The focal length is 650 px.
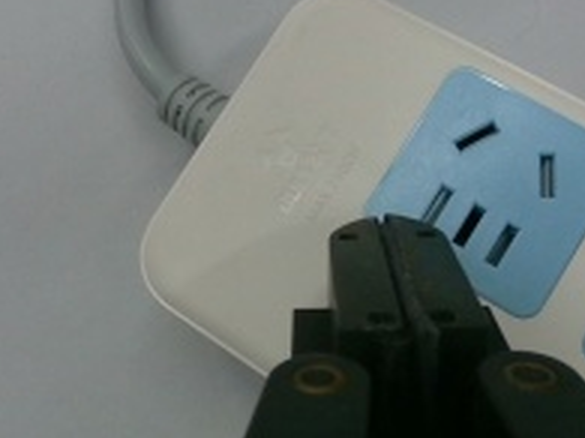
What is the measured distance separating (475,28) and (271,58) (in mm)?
53

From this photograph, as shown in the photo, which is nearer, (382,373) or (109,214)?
(382,373)

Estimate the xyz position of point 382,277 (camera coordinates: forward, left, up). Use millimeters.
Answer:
(84, -12, -8)

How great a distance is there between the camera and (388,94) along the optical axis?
4.61 inches

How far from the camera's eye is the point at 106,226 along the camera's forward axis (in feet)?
0.506

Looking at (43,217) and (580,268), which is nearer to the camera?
(580,268)

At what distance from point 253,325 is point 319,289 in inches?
0.52

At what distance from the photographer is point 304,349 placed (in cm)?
8.5

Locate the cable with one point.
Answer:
[142,10]

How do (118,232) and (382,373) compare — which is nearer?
(382,373)

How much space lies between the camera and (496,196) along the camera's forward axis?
0.359ft

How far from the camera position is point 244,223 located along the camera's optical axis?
118mm

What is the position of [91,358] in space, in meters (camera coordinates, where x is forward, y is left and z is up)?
(0.148, 0.045, -0.031)

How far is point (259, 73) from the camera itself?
0.123 m

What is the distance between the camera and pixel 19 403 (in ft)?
0.490

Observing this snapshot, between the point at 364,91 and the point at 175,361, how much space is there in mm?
72

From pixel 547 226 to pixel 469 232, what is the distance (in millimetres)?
13

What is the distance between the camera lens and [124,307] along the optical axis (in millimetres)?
149
